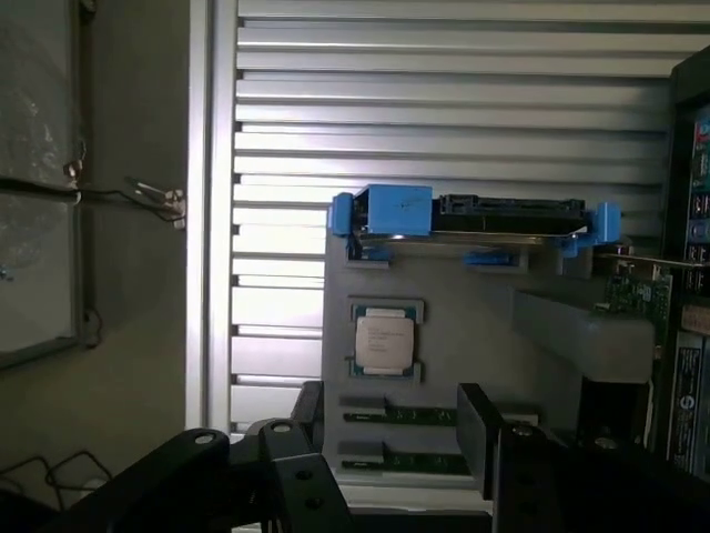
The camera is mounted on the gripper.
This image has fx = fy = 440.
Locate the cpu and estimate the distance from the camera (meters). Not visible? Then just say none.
(385, 339), 0.321 m
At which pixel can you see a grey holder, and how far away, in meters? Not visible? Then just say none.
(466, 305), 0.331 m
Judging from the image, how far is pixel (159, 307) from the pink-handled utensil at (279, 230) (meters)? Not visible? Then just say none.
none
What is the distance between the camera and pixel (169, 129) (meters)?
1.133 m.
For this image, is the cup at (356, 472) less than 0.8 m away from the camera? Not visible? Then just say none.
none
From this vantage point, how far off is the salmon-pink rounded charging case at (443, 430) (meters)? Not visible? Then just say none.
none
